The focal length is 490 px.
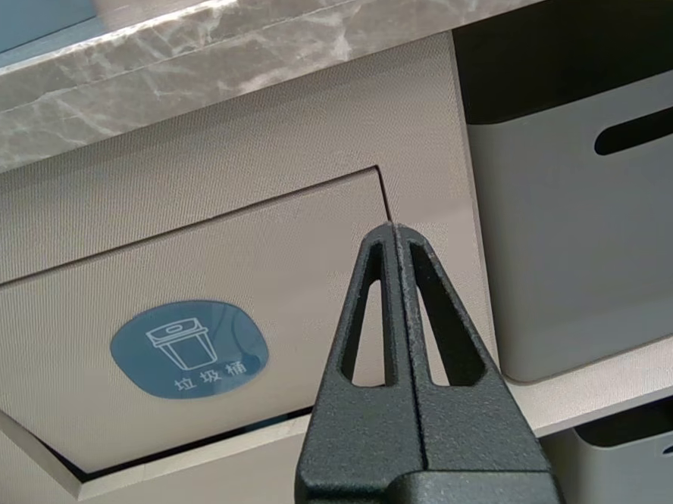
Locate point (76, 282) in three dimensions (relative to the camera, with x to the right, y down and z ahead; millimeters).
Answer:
(-153, 18, 293)

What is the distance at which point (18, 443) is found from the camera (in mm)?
355

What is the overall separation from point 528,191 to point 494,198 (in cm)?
2.6

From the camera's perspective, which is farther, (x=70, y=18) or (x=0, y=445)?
(x=70, y=18)

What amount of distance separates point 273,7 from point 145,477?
0.367 m

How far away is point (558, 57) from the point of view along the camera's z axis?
2.098ft

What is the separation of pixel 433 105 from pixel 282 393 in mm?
244

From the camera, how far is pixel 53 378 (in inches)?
13.10

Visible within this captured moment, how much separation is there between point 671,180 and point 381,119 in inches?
10.66

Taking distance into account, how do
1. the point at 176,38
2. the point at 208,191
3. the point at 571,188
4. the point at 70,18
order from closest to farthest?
1. the point at 176,38
2. the point at 208,191
3. the point at 571,188
4. the point at 70,18

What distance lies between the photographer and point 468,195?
1.005ft

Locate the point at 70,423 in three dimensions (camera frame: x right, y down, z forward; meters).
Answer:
(-0.194, 0.126, 0.361)

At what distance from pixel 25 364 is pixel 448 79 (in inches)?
12.38

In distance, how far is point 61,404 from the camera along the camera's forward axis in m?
0.348

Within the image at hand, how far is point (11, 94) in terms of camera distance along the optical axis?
0.668 ft

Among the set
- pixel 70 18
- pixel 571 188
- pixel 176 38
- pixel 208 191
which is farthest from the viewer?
pixel 70 18

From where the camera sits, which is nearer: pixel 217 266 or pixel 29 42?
pixel 217 266

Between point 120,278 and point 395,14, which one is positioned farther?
point 120,278

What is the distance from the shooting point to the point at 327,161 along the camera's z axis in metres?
0.278

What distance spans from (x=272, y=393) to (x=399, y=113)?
0.771ft

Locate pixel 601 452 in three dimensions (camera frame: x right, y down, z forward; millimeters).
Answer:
(301, 229, 541)

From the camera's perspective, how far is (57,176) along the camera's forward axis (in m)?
0.257

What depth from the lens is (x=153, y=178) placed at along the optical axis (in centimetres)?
26.6
